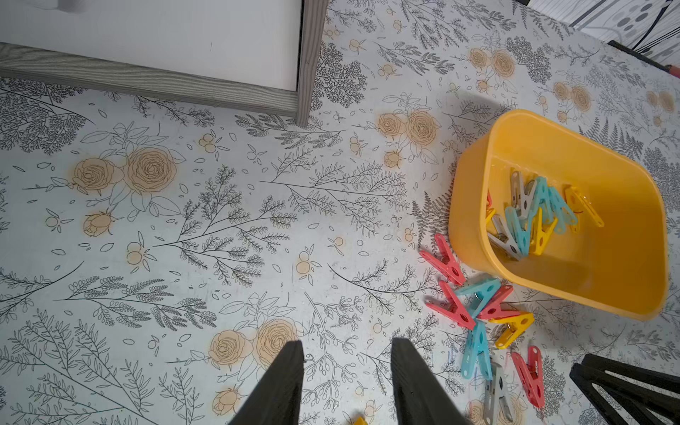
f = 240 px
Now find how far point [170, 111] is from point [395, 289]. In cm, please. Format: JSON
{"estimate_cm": 26.7}
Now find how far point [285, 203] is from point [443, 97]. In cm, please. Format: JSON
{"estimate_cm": 22.7}
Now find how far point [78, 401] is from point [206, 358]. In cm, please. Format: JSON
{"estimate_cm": 8.6}
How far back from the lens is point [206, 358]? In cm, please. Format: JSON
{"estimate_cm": 19.7}
